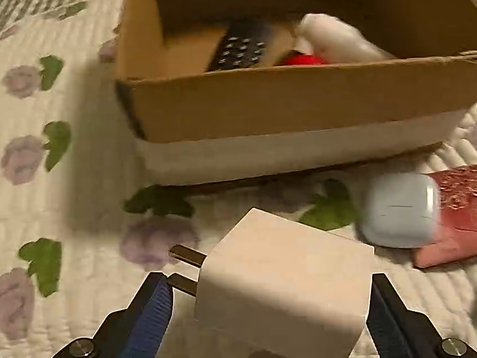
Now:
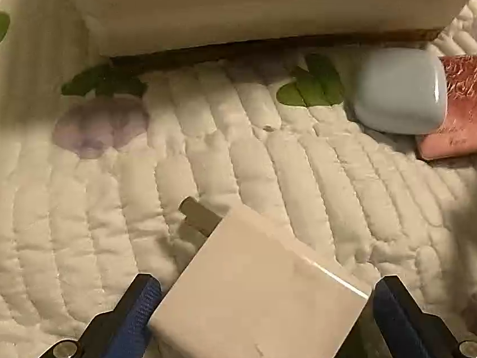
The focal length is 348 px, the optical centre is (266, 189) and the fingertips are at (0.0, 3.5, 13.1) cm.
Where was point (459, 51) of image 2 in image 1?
[459, 161]
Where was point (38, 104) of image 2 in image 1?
[106, 217]
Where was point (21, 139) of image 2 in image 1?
[93, 248]
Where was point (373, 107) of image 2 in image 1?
[377, 227]
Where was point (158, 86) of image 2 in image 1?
[203, 210]
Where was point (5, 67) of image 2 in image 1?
[72, 176]
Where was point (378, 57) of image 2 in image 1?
[383, 181]
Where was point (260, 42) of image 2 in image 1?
[285, 174]
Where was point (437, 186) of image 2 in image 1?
[429, 289]
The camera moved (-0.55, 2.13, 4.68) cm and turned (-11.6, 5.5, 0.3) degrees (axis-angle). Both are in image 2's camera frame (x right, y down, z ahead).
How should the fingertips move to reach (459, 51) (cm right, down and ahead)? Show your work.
In image 1: (459, 161)
Lens distortion: too large to triangulate
Depth by eye ≈ 19.8 cm
Right of the camera ≈ 13.2 cm
Down from the camera ≈ -9.5 cm
From the fingertips = (right, down, depth) - fingertips = (13.2, -9.5, 19.8) - (0.0, 3.5, 13.1) = (13.2, -13.0, 6.7) cm
Between the fingers? no
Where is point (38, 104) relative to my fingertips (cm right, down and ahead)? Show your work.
In image 1: (106, 217)
Lens distortion: too large to triangulate
Depth by eye ≈ 14.5 cm
Right of the camera ≈ -11.5 cm
Down from the camera ≈ -4.3 cm
From the fingertips = (right, down, depth) - fingertips = (-11.5, -4.3, 14.5) - (0.0, 3.5, 13.1) = (-11.5, -7.8, 1.4) cm
Between the fingers? no
